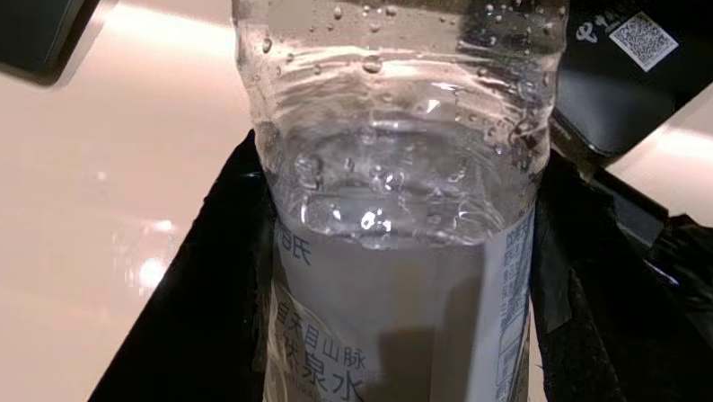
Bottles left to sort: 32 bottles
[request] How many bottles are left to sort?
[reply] There are 32 bottles left to sort.
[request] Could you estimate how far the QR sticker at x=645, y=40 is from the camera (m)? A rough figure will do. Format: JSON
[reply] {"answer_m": 0.26}
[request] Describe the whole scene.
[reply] A clear plastic water bottle with Chinese text on its label is held between two black gripper fingers, with droplets clinging to its inside. Behind it is a pale, glossy surface that reflects the lights. Dark objects sit near the top corners, and the one on the right carries a black-and-white code sticker.
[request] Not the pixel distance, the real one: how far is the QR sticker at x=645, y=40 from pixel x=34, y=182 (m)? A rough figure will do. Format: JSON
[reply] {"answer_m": 0.29}
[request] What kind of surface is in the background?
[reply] A pale, shiny, reflective surface
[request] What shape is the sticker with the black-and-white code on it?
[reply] Square
